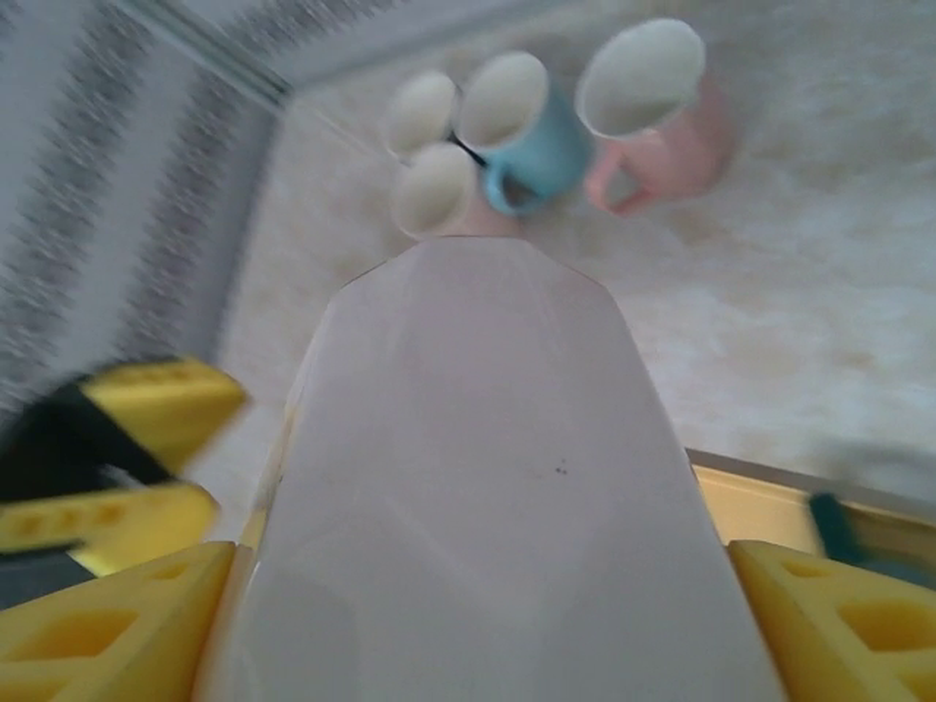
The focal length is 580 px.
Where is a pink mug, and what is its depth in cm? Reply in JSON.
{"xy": [651, 103], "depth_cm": 40.6}
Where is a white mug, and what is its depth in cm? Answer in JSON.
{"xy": [424, 106], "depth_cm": 51.3}
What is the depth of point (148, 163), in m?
0.748
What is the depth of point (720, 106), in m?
0.384
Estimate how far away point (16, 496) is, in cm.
21.0
